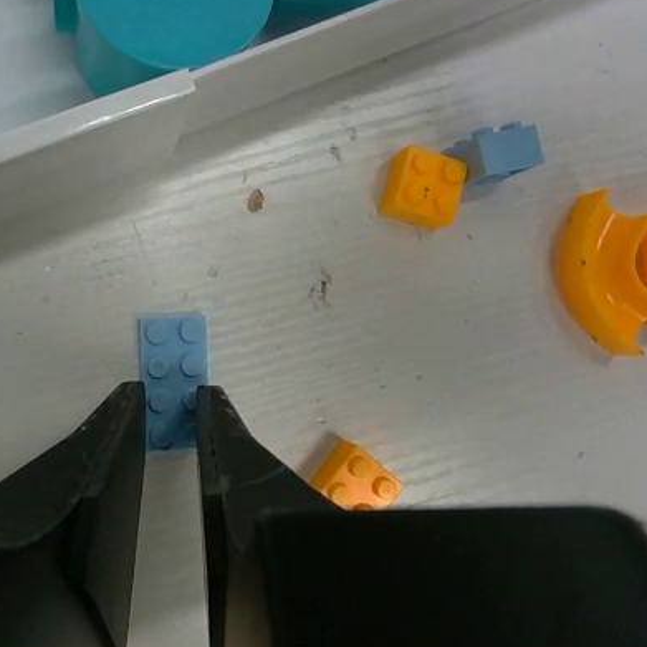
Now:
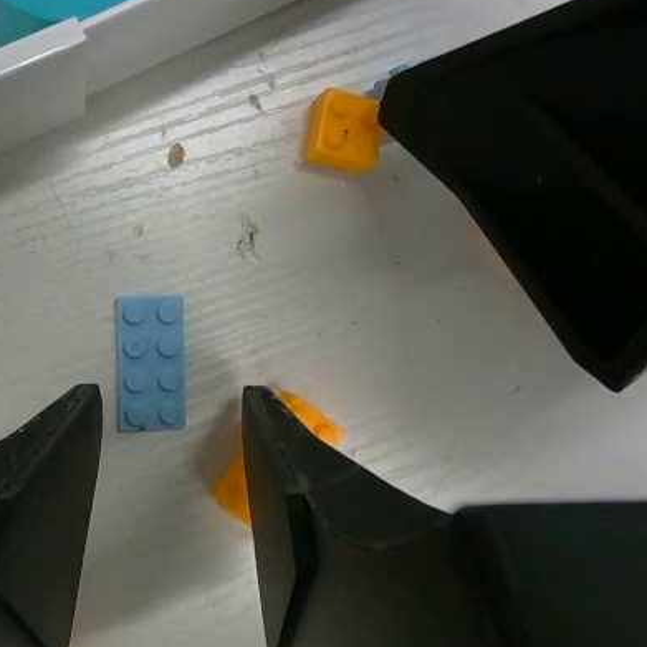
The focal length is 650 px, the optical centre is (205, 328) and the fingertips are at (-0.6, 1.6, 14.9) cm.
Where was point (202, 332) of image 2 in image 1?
[268, 377]
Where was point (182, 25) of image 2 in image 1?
[278, 77]
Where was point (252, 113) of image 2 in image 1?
[332, 164]
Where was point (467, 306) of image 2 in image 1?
[534, 369]
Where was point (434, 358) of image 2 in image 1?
[497, 418]
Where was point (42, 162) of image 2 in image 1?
[125, 199]
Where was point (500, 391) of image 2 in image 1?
[561, 456]
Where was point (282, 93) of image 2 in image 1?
[363, 146]
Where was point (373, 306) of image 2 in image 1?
[439, 362]
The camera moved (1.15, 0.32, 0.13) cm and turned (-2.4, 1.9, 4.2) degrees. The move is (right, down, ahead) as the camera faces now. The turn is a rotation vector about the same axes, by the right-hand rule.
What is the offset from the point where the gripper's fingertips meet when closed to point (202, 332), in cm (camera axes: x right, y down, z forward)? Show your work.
Same point in image 1: (268, 377)
Lens distortion: small
With the camera's turn undone = (268, 377) rotated by (2.4, -1.9, -4.2) degrees = (249, 346)
Shift in x = 249 − 202 = 47 px
Pixels from centre = 249 − 205 = 44 px
Depth = (focal length × move right − pixels from centre × move ahead) ÷ shift = (650 × 1.15 − 44 × 0.13) ÷ 47 = (747.5 − 5.72) ÷ 47 = 741.78 ÷ 47 = 15.8 cm
Right of the camera = (x − centre x) × depth ÷ focal length = (202 − 205) × 15.8 ÷ 650 = -0.1 cm
Down from the camera = (y − centre y) × depth ÷ focal length = (332 − 328) × 15.8 ÷ 650 = 0.1 cm
From the fingertips = (right, down, depth) − fingertips = (-0.1, 0.1, 15.8) − (-0.6, 1.6, 14.9) = (0.5, -1.5, 0.9) cm
Between the fingers? no
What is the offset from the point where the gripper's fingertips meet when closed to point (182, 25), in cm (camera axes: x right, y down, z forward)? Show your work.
Same point in image 1: (278, 77)
Lens distortion: small
With the camera's turn undone = (278, 77) rotated by (2.4, -1.9, -4.2) degrees = (238, 42)
Shift in x = 238 − 182 = 56 px
Pixels from centre = 238 − 205 = 33 px
Depth = (focal length × move right − pixels from centre × move ahead) ÷ shift = (650 × 1.15 − 33 × 0.13) ÷ 56 = (747.5 − 4.29) ÷ 56 = 743.21 ÷ 56 = 13.3 cm
Right of the camera = (x − centre x) × depth ÷ focal length = (182 − 205) × 13.3 ÷ 650 = -0.5 cm
Down from the camera = (y − centre y) × depth ÷ focal length = (25 − 328) × 13.3 ÷ 650 = -6.2 cm
From the fingertips = (right, down, depth) − fingertips = (-0.5, -6.2, 13.3) − (-0.6, 1.6, 14.9) = (0.1, -7.8, -1.6) cm
Between the fingers? no
